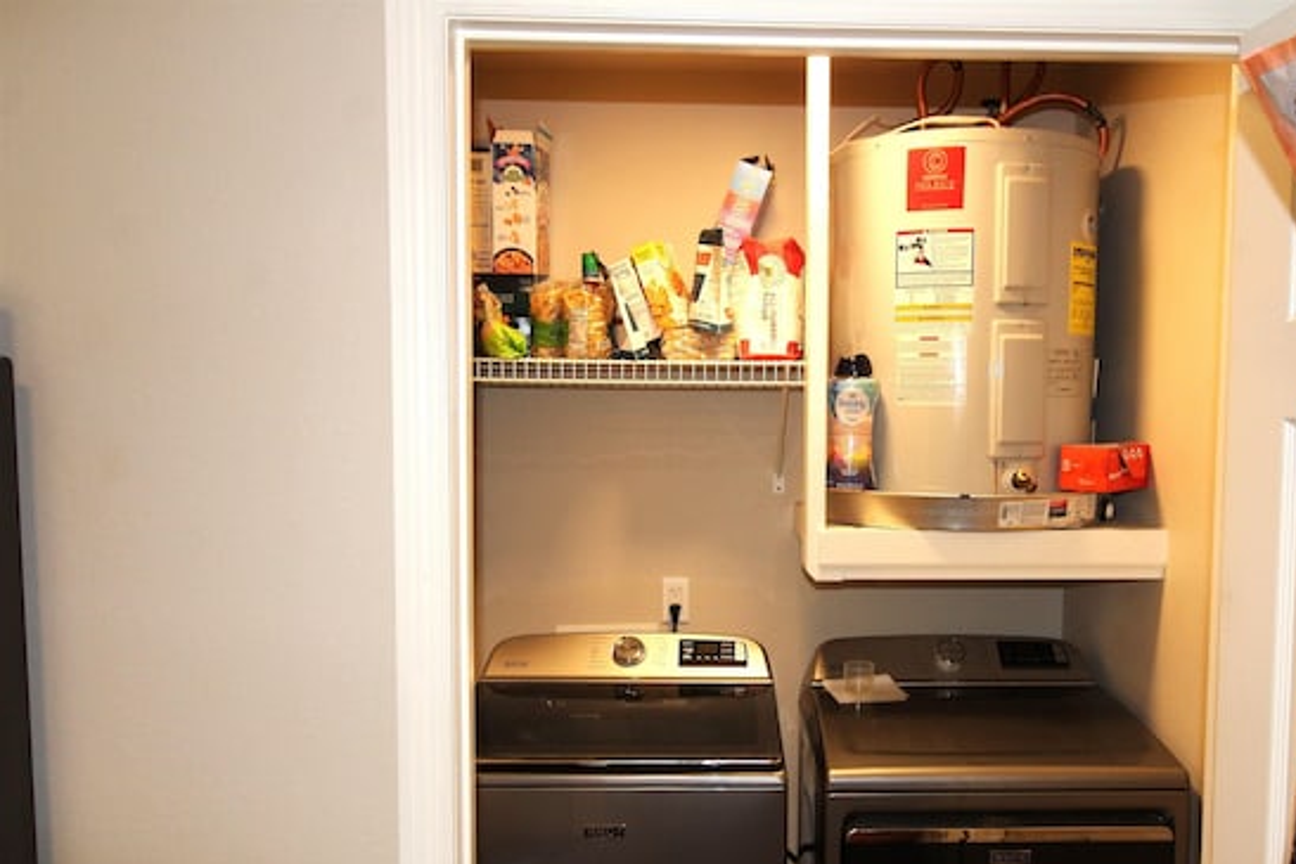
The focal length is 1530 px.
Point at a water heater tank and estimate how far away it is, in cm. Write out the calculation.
Position in the image: (970, 299)
Edge pixels: (956, 119), (979, 493)
Size in the image = √((979 - 956)² + (493 - 119)²) = 375 px
Actual size ≈ 74.0 cm
Depth = focal length · actual size / size in the image = 1530 · 74.0 / 375 = 301.9 cm
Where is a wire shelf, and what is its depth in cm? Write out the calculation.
Position in the image: (640, 372)
Edge pixels: (475, 370), (804, 375)
Size in the image = √((804 - 475)² + (375 - 370)²) = 329 px
Actual size ≈ 70.3 cm
Depth = focal length · actual size / size in the image = 1530 · 70.3 / 329 = 326.9 cm
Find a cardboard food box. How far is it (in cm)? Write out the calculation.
Position in the image: (517, 202)
Edge pixels: (515, 273), (520, 131)
Size in the image = √((520 - 515)² + (273 - 131)²) = 142 px
Actual size ≈ 30.5 cm
Depth = focal length · actual size / size in the image = 1530 · 30.5 / 142 = 328.6 cm
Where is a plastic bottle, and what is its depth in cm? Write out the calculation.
Position in the image: (851, 424)
Edge pixels: (849, 488), (854, 356)
Size in the image = √((854 - 849)² + (488 - 356)²) = 132 px
Actual size ≈ 26.3 cm
Depth = focal length · actual size / size in the image = 1530 · 26.3 / 132 = 304.8 cm
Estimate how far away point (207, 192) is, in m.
2.13
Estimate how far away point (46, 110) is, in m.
2.11
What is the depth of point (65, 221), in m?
2.12
